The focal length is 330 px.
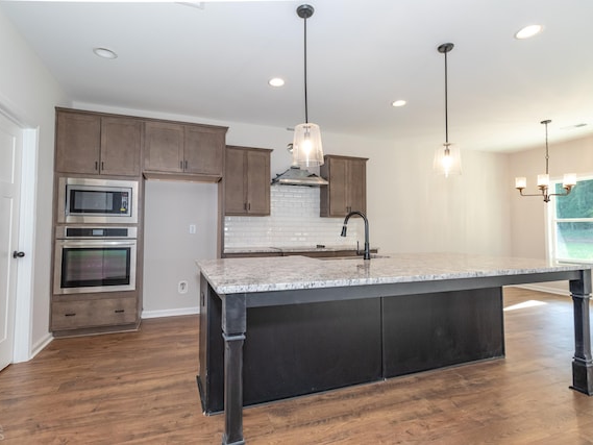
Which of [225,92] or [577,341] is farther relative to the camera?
[225,92]

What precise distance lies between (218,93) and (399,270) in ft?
9.28

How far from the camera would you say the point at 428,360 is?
2.58 m

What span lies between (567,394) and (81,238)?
4292 millimetres

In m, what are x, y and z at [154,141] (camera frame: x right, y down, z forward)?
(-1.58, -0.91, 3.67)

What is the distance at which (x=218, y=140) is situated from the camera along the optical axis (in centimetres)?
394

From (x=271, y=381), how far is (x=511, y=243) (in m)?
6.30

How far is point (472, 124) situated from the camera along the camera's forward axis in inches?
188

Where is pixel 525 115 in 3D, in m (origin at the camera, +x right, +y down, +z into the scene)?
(3.01, -1.41, 4.37)

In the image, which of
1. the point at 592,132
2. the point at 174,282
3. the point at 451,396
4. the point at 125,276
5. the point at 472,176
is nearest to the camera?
the point at 451,396

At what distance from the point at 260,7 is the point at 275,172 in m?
2.68

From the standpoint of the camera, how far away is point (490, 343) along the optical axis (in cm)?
281

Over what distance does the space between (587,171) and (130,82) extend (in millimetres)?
6684

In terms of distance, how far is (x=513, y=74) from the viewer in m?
3.23

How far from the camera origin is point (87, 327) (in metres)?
3.40

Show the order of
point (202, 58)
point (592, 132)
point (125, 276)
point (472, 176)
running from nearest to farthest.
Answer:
1. point (202, 58)
2. point (125, 276)
3. point (592, 132)
4. point (472, 176)

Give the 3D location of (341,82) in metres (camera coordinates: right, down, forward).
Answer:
(0.46, -1.44, 3.40)

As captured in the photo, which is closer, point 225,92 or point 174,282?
point 225,92

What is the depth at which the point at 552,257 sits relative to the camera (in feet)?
19.3

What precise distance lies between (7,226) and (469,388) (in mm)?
3715

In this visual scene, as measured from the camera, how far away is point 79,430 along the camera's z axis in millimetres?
1800

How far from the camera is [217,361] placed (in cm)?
201

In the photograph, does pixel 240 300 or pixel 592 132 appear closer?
pixel 240 300
